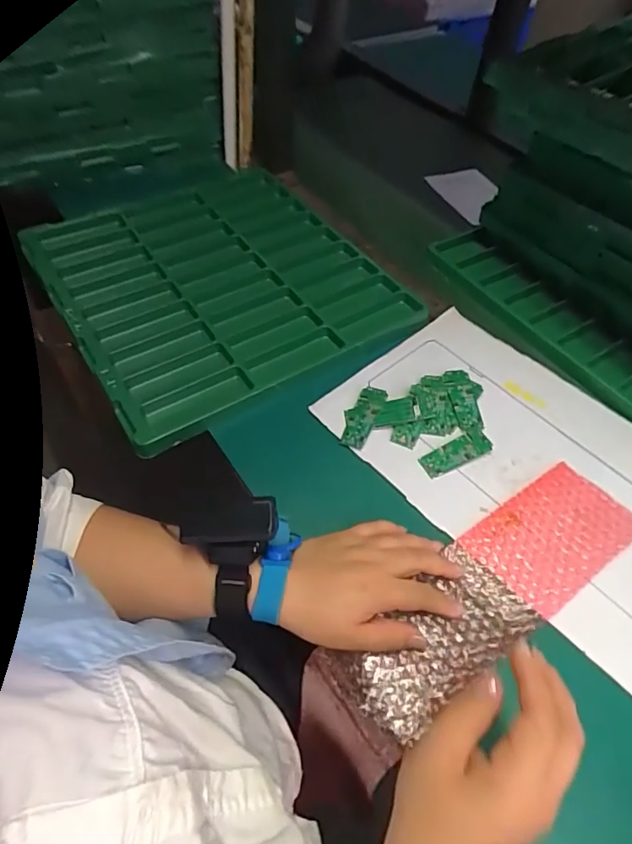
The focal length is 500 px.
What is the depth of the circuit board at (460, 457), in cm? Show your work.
Edges: (423, 469), (487, 437)
Real size ≈ 7.0 cm
Size in the image = sqrt((487 - 423)^2 + (469 - 437)^2) = 72 px
Depth = focal length * real size / size in the image = 500 * 7.0 / 72 = 48.6 cm
